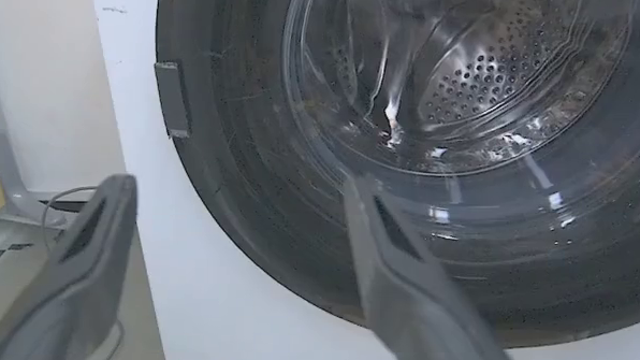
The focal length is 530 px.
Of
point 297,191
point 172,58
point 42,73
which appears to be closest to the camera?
point 172,58

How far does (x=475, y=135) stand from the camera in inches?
19.42

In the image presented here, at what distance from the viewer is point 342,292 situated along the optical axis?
48.2 centimetres

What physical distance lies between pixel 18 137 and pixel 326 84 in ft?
2.964

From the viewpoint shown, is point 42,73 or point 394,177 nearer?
point 394,177

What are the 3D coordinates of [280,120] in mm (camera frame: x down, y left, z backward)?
(-51, 35, -457)

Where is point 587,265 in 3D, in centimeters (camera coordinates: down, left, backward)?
(7.0, -21.8, -46.1)

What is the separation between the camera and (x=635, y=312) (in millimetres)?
460

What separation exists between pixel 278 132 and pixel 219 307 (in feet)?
0.688

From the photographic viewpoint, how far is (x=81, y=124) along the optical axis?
105.9 centimetres

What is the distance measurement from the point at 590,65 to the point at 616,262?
162 millimetres

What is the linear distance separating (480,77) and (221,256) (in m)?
0.290

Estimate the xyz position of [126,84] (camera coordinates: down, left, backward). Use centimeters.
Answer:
(-8.2, 16.8, -43.5)

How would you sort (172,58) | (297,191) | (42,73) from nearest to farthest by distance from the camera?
(172,58)
(297,191)
(42,73)

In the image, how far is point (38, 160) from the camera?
1106 millimetres

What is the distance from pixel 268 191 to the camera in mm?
458

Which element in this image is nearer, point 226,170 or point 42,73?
point 226,170

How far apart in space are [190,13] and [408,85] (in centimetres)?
20.3

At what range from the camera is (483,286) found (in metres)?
0.478

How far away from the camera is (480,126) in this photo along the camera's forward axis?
49.0 cm

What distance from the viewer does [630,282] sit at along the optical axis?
1.492 ft

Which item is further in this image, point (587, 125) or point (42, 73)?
point (42, 73)

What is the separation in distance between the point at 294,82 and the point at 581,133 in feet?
0.819
